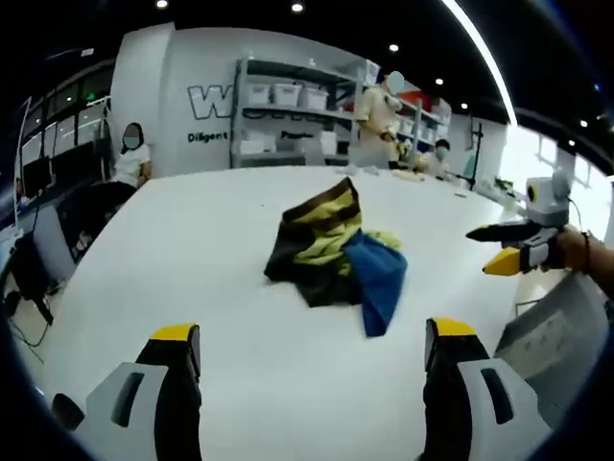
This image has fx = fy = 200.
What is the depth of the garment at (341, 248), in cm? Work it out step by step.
Real span ≈ 19.5 cm
Opposite edges: (282, 217), (402, 280)
Span in pixels = √((402 − 282)² + (280 − 217)²) = 136 px
Depth = focal length × real span / span in pixels = 200 × 19.5 / 136 = 28.7 cm
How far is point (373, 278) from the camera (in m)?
0.251
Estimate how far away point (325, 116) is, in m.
2.538
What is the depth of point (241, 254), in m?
0.336
